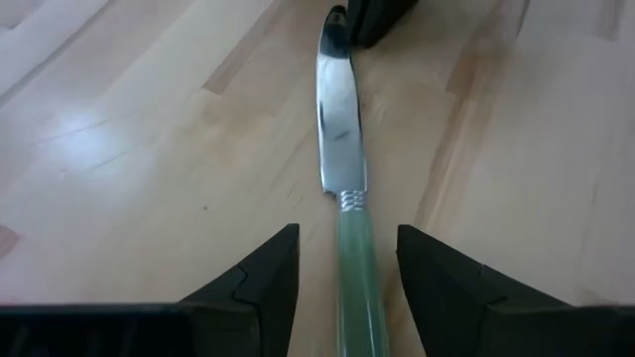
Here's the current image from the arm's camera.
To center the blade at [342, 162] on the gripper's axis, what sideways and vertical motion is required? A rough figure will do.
left by 0 cm, up by 2 cm

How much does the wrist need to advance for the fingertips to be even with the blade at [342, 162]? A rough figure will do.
3 cm

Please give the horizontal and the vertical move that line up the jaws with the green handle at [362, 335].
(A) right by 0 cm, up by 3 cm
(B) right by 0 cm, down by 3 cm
(B) right by 0 cm, down by 3 cm

